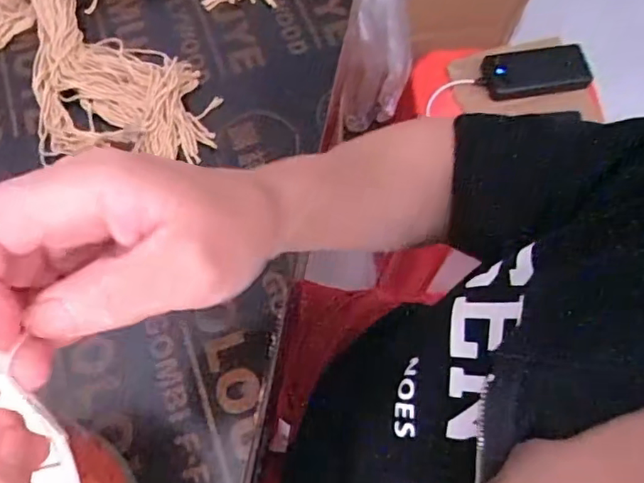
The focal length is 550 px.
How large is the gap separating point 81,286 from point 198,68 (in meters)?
0.31

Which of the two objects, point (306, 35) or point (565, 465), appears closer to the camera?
point (565, 465)

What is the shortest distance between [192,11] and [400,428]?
15.09 inches

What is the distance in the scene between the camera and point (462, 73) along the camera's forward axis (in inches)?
33.64

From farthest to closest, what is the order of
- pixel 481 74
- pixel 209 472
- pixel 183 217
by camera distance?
pixel 481 74
pixel 209 472
pixel 183 217

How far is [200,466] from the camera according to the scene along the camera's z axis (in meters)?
0.33

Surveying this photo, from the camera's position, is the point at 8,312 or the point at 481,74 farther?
the point at 481,74

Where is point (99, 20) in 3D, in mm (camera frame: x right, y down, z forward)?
(-191, -190, 468)

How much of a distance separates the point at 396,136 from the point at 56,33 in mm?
294

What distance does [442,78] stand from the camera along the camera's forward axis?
90.2 cm

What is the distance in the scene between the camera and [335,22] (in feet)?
1.52

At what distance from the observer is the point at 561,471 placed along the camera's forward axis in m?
0.21

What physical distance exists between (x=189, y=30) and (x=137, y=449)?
0.34 meters

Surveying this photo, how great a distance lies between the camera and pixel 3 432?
0.19 m

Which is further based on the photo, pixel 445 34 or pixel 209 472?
pixel 445 34

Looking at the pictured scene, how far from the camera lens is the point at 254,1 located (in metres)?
0.47

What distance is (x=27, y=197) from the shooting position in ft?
0.55

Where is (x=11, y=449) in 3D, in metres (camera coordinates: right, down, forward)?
(-0.106, 0.071, 0.186)

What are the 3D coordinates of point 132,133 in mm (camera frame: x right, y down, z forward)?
(-138, -79, 398)

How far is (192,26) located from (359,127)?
42.7cm

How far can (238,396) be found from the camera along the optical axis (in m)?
0.35

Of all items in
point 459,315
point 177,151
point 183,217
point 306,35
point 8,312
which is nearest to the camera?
point 8,312

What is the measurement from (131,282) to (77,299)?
0.02 meters
